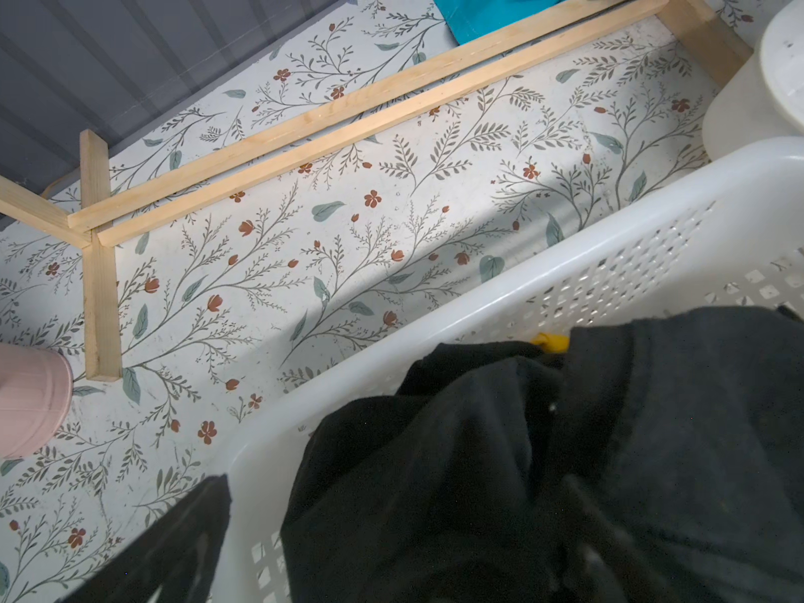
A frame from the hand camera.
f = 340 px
<question>How far does the small white bin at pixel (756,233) sit to either side of the jaws? (in millimeters) Just the number. Count right as positive.</question>
<answer>202</answer>
<question>How far does the hand need to go straight ahead to be even with the small white bin? (in millimeters) Just the number.</question>
<answer>120</answer>
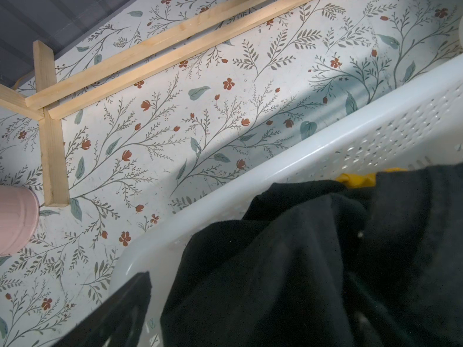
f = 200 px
<question>How far does the small white bin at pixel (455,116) sit to either side of the jaws? (in millimeters) Just the number. Positive means right.</question>
<answer>184</answer>
<question>How far does the hand need to go straight ahead to be even with the small white bin? (in millimeters) Just the number.</question>
<answer>111</answer>
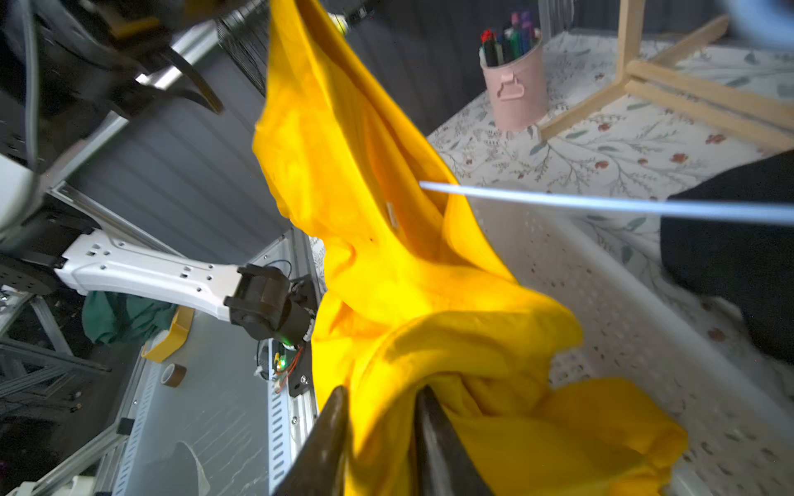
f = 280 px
<question>How far does the white perforated plastic basket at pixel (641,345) sit to either side of the jaws? (in millimeters) Just the number. Use signs: + is right.</question>
<answer>192</answer>
<question>How far does the hand need to go straight ahead to be even with the white perforated plastic basket? (in millimeters) Just the number.</question>
<answer>94</answer>
